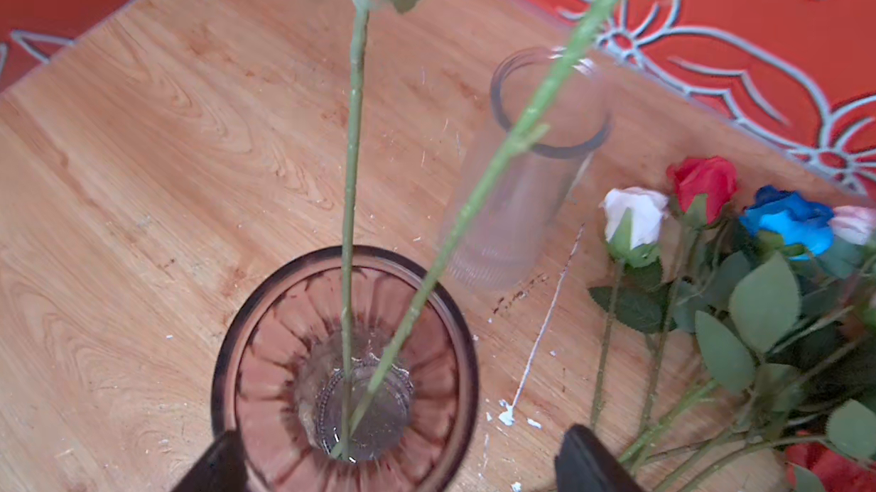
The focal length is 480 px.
A crop window starts centred on the image; to bring it closer to the flower stem at pixel x=598, y=395, should it slide left or right?
a. left
b. right
b
To tow the flower stem at pixel x=598, y=395 toward the nearer side edge of the picture, do you pull it right?
a. no
b. yes
b
